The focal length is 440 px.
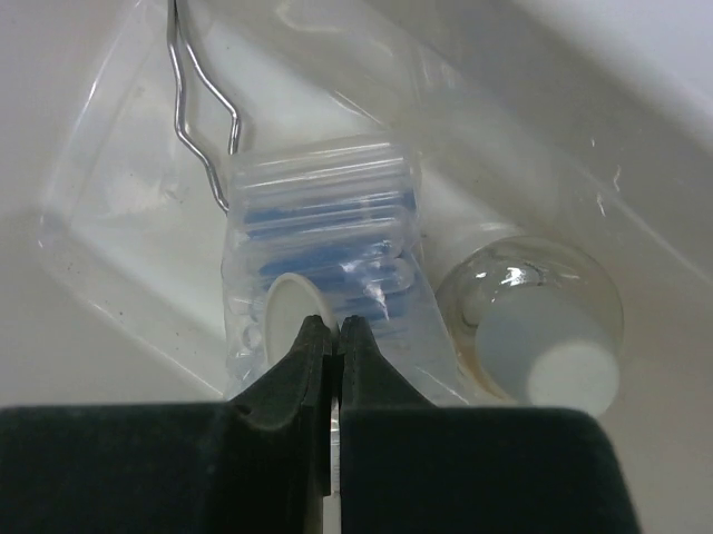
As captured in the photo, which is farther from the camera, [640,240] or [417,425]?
[640,240]

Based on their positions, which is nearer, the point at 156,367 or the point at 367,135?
the point at 367,135

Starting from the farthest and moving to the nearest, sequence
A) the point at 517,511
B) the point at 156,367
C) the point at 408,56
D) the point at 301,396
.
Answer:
the point at 156,367 → the point at 408,56 → the point at 301,396 → the point at 517,511

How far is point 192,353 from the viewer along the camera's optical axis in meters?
0.264

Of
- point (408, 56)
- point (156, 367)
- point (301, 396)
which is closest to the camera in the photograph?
point (301, 396)

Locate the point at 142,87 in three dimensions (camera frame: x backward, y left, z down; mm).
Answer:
(-228, 114, -96)

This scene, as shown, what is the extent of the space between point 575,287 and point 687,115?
0.090m

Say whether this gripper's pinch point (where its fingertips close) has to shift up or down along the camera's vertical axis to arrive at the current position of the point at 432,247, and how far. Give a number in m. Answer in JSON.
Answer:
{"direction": "up", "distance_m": 0.031}

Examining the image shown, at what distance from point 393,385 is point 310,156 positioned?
157 mm

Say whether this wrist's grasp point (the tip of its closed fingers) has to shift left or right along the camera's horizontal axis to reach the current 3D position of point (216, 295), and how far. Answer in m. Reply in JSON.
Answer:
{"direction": "left", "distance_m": 0.076}

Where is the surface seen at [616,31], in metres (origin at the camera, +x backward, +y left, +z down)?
(-0.173, -0.103, -0.095)

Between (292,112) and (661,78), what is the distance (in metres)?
0.163

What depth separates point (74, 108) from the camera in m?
0.235

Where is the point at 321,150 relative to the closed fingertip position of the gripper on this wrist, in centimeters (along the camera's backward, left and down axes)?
(-7.0, 1.3, -7.9)

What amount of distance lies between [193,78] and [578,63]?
0.595 feet

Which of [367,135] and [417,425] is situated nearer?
[417,425]

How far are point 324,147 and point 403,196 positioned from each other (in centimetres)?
4.9

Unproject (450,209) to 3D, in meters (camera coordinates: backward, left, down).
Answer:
(-0.224, -0.047, -0.031)

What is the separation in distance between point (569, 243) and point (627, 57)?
86 mm

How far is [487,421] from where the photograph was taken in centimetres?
3.3

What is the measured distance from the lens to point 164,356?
26.8 cm

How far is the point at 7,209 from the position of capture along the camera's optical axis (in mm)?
255

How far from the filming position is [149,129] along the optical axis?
0.761ft

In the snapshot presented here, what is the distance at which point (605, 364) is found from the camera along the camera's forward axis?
0.455ft

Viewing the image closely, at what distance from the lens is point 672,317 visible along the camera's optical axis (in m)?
0.222

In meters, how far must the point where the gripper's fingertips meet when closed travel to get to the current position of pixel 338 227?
0.063

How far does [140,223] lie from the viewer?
9.67 inches
